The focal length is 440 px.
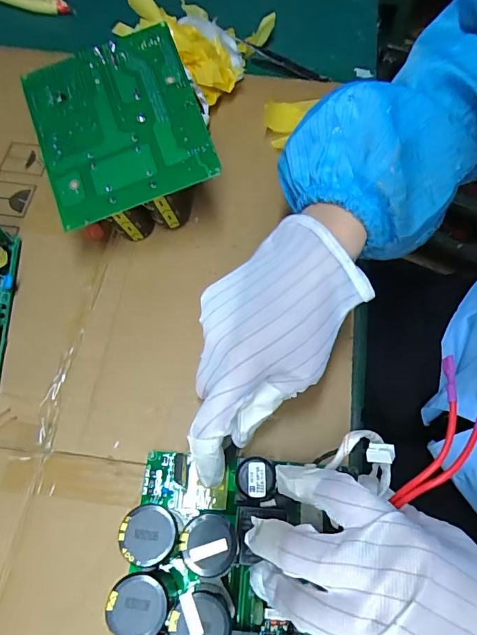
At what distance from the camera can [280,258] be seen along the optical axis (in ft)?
0.891

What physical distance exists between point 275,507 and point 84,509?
0.400ft

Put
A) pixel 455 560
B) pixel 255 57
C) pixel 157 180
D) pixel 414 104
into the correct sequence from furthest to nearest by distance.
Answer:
pixel 255 57 → pixel 157 180 → pixel 414 104 → pixel 455 560

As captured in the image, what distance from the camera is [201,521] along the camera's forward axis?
22.0 cm

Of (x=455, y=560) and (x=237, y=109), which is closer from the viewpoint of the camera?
(x=455, y=560)

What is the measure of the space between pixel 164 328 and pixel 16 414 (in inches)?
4.64

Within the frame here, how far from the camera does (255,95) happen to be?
1.436 ft

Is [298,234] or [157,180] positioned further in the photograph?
[157,180]

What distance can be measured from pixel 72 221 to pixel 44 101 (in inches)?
4.14

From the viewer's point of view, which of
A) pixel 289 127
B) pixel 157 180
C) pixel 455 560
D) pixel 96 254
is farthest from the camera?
pixel 289 127

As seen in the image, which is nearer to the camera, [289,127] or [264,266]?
[264,266]

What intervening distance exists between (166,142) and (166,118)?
0.065 feet

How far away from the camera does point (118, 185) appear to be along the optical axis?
12.74 inches

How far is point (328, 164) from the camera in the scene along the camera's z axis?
279 mm

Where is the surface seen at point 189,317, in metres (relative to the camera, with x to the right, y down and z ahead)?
(-0.038, 0.000, 0.337)

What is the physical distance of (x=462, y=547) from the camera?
206 mm

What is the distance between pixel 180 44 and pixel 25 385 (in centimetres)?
31.8

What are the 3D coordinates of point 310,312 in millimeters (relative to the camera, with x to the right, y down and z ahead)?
(41, -3, 252)

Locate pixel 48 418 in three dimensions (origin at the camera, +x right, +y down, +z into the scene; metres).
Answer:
(-0.131, 0.070, 0.303)

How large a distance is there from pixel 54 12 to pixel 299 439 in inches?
21.64

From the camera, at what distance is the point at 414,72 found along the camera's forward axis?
27.7 cm

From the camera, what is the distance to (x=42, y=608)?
252 mm

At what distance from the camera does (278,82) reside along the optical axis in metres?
0.458
